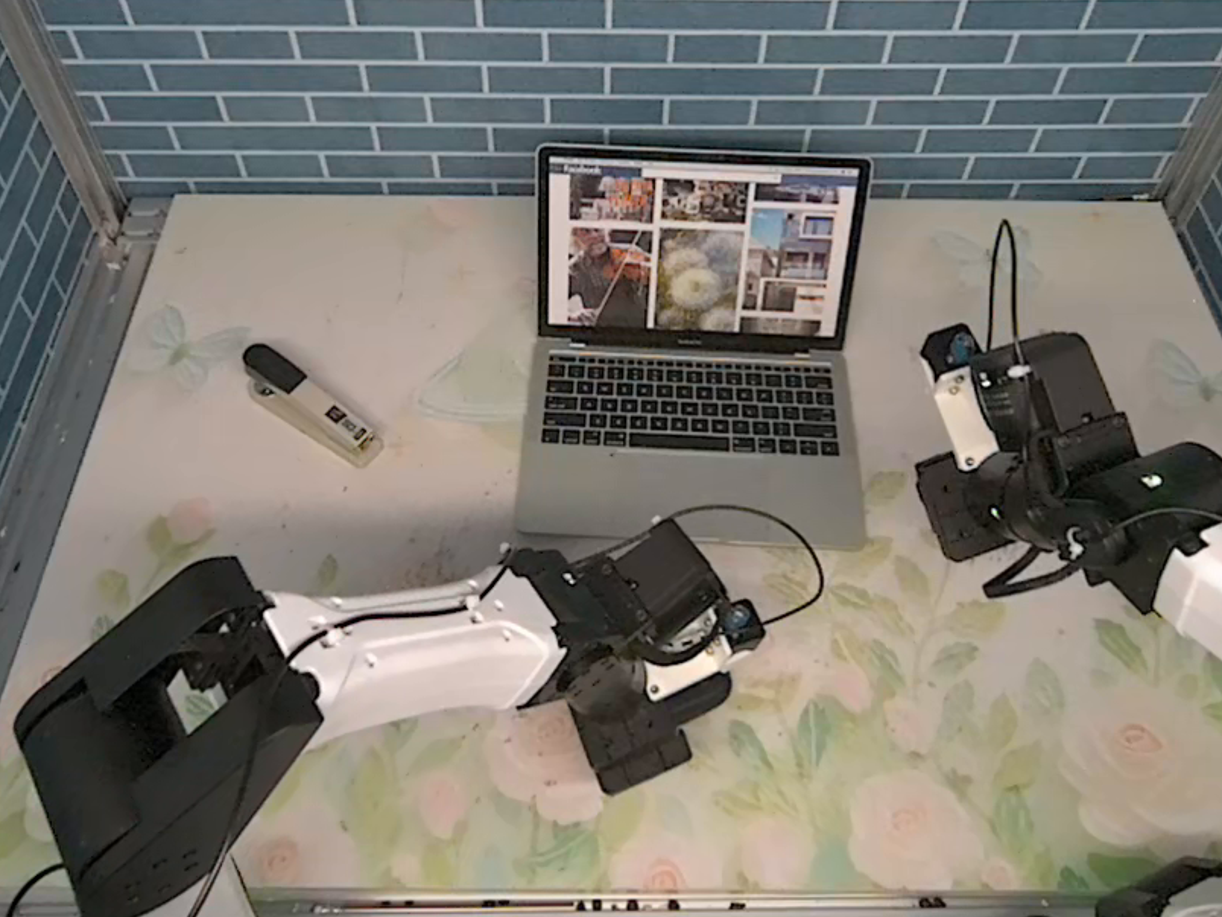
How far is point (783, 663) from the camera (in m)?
0.90
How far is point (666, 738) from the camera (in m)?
0.77
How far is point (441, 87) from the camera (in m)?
1.15
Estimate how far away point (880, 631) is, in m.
0.92
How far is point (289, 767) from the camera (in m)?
0.46
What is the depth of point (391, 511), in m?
1.00
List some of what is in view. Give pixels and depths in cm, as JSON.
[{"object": "silver open laptop", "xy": [747, 260], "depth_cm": 104.7}, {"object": "grey black handheld remote", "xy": [275, 380], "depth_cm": 102.3}]
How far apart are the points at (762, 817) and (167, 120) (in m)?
0.89
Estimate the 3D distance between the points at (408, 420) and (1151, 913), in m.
0.69
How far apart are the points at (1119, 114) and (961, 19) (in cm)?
23.4
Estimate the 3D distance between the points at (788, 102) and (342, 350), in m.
0.52
